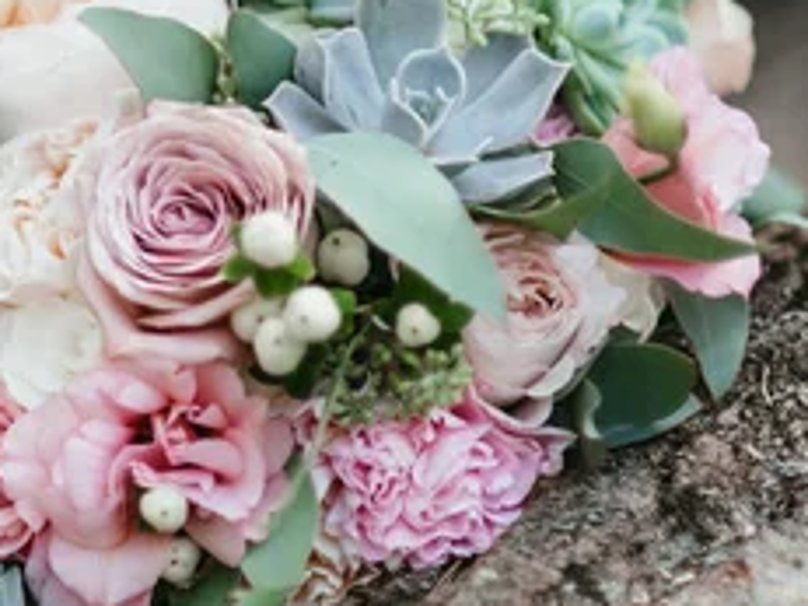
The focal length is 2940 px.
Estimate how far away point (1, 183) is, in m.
0.736
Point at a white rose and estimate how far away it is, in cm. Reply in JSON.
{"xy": [54, 40], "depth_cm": 73.6}
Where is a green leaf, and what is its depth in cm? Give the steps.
Position in the image: (631, 208)
Edges: (554, 162), (750, 253)
Apparent span = √((750 − 554)² + (253 − 162)²) = 216 px
Actual span ≈ 5.2 cm
Distance from the camera = focal length × actual span ÷ apparent span = 2940 × 5.2 ÷ 216 = 70.8 cm
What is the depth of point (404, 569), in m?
0.724
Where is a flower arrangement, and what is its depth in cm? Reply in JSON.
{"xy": [253, 211], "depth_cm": 69.5}
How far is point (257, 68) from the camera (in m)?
0.727
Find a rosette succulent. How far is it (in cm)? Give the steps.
Position in the image: (424, 89)
Edges: (302, 47), (550, 155)
Apparent span = √((550 − 302)² + (155 − 47)²) = 270 px
Actual span ≈ 6.6 cm
Distance from the camera = focal length × actual span ÷ apparent span = 2940 × 6.6 ÷ 270 = 71.9 cm
